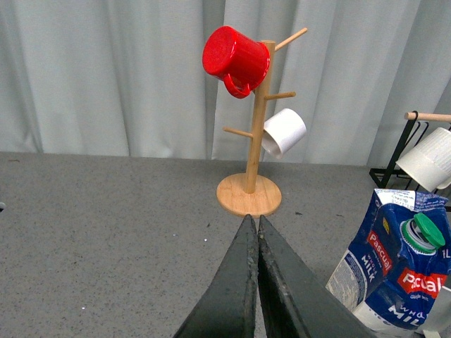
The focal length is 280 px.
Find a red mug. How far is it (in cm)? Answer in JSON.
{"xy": [235, 59], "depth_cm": 36.3}
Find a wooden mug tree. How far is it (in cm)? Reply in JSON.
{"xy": [249, 190], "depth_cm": 56.0}
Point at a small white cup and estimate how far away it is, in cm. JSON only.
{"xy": [284, 131], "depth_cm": 49.0}
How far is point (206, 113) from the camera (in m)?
0.63
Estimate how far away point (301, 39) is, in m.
0.53
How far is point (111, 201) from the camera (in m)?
0.54
